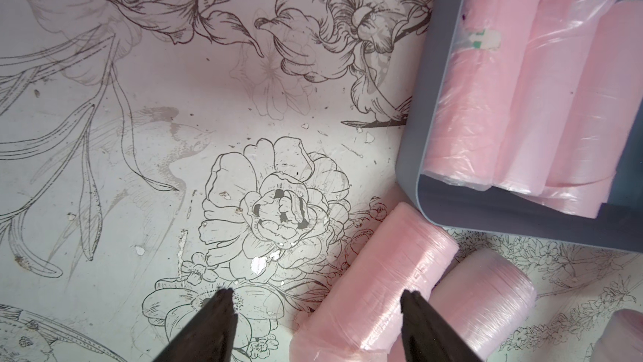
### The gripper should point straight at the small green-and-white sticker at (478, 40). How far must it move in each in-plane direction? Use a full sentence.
You point straight at the small green-and-white sticker at (478, 40) after moving 0.087 m right and 0.082 m up.

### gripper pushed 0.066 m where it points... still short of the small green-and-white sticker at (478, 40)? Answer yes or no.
yes

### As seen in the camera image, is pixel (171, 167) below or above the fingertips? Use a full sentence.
Pixel (171, 167) appears above the fingertips in the camera image.

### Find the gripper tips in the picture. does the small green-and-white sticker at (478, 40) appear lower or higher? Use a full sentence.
The small green-and-white sticker at (478, 40) is higher in the picture.

